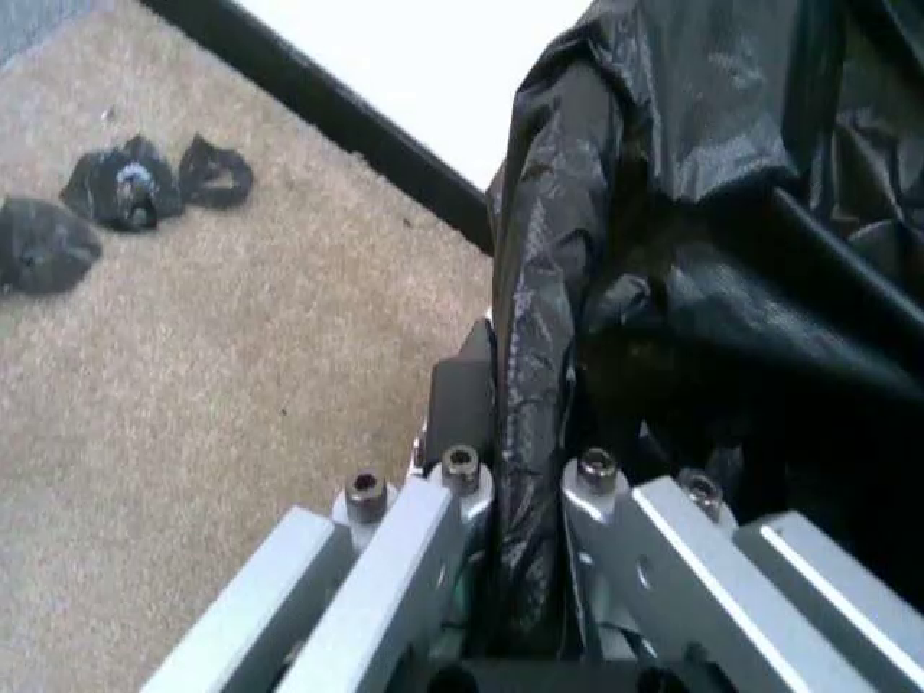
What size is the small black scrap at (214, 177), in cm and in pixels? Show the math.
Real span ≈ 5.5 cm
Endpoints: (202, 206), (227, 149)
Span in pixels = √((227 - 202)² + (206 - 149)²) = 62 px
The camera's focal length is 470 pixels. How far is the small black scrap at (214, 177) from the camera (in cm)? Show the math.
Distance = focal length × real span / span in pixels = 470 × 5.5 / 62 = 41.7 cm
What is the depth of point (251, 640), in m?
0.060
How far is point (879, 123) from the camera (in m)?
0.146
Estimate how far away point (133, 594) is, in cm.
28.7
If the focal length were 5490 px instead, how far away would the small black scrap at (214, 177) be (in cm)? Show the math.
Distance = focal length × real span / span in pixels = 5490 × 5.5 / 62 = 487.0 cm
